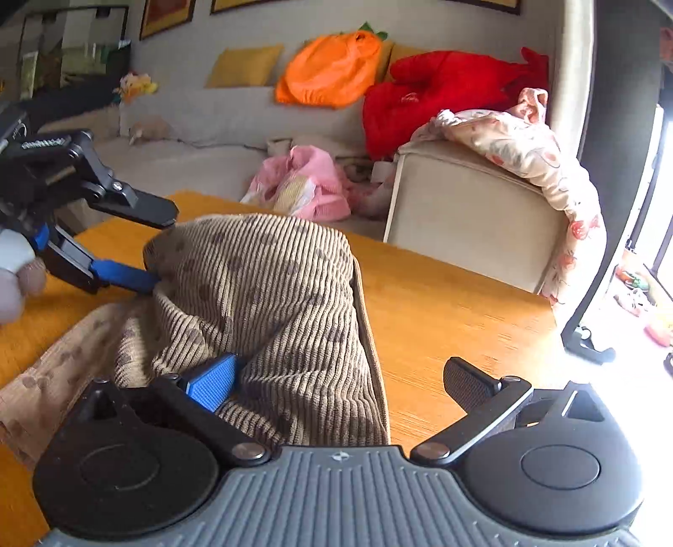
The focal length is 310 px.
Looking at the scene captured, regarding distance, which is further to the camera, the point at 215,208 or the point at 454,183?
the point at 215,208

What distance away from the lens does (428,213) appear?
0.397m

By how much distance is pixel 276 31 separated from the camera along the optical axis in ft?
3.651

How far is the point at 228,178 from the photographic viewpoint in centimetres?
76.9

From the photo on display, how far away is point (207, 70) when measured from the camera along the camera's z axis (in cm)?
134.8

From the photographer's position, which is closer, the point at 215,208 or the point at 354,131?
the point at 215,208

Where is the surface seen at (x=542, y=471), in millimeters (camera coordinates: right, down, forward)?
(41, 37, 45)

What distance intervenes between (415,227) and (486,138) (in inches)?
6.21

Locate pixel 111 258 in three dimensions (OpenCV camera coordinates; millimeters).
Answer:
(-257, -30, 283)

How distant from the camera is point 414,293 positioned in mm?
305

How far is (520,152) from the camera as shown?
0.923 feet

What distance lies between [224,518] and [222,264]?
0.129 m

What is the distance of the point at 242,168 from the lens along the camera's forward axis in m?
0.842

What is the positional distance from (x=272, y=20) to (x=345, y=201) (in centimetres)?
130.2

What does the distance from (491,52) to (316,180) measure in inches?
37.10

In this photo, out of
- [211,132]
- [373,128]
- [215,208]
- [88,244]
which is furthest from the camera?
[211,132]

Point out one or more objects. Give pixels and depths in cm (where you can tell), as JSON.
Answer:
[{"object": "sofa", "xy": [201, 138], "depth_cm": 125.2}, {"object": "floral blanket", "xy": [530, 151], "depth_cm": 27.5}, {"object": "orange-brown tabletop", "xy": [446, 311], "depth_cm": 28.6}, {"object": "beige armchair", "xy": [463, 215], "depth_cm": 37.5}, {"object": "yellow cushion", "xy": [242, 65], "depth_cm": 117.7}, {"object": "garment", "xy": [268, 294]}]

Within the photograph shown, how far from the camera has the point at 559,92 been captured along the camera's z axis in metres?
0.479
